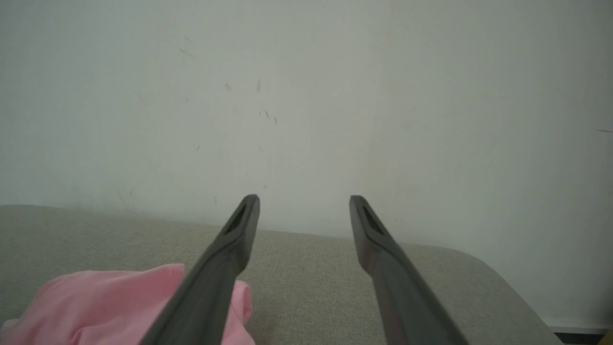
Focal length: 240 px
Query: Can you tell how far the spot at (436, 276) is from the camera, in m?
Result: I'd say 0.344m.
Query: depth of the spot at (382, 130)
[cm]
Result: The camera is 47.7cm from the spot at (382, 130).
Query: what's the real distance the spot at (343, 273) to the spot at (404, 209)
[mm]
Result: 256mm
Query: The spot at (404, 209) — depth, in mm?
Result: I'd say 522mm.
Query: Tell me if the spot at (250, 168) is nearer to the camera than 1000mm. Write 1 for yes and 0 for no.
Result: 1
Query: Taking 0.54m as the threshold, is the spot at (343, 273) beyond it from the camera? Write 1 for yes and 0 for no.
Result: 0
